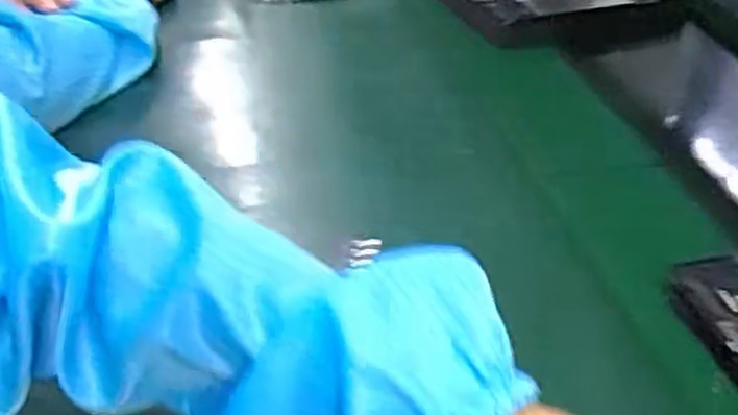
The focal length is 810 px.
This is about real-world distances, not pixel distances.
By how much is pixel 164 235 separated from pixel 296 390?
8.1cm

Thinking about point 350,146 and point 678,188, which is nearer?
point 678,188

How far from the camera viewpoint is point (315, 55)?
30.69 inches

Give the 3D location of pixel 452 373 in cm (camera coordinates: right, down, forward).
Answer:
(3.1, 6.1, 29.2)

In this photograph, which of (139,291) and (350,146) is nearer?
(139,291)

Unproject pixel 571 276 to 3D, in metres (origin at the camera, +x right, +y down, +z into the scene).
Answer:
(0.141, 0.048, 0.552)

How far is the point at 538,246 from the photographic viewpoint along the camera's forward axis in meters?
0.570

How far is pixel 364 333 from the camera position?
291 mm

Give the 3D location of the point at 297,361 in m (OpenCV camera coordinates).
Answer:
(-0.027, 0.059, 0.309)

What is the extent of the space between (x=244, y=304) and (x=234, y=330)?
0.010m

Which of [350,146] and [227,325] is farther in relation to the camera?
[350,146]

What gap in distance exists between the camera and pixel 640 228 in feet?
1.868

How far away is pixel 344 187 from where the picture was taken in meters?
0.673

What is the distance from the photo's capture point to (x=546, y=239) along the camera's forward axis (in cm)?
57.0

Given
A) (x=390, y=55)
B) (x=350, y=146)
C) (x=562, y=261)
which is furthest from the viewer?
(x=390, y=55)

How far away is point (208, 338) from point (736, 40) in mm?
683

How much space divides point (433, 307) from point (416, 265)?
19 millimetres

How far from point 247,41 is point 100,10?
0.137 m

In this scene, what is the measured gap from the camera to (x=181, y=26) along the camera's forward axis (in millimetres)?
786

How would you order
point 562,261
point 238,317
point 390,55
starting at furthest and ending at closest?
point 390,55 > point 562,261 > point 238,317

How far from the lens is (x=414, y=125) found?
66.2 centimetres

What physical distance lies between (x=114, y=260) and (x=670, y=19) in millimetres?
677

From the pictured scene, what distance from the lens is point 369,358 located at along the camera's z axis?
28.5 cm
